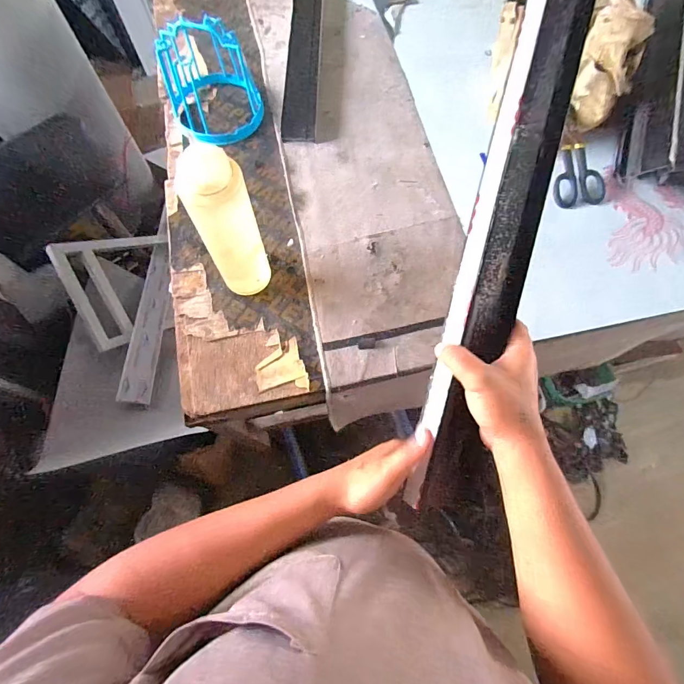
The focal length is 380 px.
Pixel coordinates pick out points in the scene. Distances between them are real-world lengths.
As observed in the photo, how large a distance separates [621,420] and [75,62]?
2.219 meters

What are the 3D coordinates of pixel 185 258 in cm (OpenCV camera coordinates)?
(-27.9, -14.9, 67.5)

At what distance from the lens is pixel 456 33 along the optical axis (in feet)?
2.760

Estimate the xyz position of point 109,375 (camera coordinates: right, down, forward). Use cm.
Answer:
(-61.6, 8.6, 101.1)

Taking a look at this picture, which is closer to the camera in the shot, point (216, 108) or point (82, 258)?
point (216, 108)

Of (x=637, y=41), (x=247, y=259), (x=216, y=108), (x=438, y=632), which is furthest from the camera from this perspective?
(x=216, y=108)

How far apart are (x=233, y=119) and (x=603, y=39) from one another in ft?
2.261

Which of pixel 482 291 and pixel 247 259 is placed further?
pixel 247 259

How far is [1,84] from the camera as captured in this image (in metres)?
1.093

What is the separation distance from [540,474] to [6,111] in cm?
163.9

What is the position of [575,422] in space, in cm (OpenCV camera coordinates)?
(82.6, 28.2, 138.2)

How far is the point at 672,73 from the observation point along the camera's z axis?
2.213ft

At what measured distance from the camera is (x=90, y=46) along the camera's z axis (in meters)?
2.003

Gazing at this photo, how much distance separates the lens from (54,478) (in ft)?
3.032

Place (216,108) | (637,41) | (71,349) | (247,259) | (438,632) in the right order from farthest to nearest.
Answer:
(71,349), (216,108), (637,41), (247,259), (438,632)

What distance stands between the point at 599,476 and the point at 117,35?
3.030 m

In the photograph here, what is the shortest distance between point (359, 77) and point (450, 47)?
0.208 m

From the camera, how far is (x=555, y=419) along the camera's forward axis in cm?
142.9

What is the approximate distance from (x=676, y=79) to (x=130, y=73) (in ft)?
8.385

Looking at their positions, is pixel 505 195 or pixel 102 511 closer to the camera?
pixel 505 195

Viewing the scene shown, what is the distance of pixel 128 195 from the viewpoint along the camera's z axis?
144.9cm

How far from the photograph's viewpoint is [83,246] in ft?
3.429

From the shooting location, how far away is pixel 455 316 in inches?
14.98
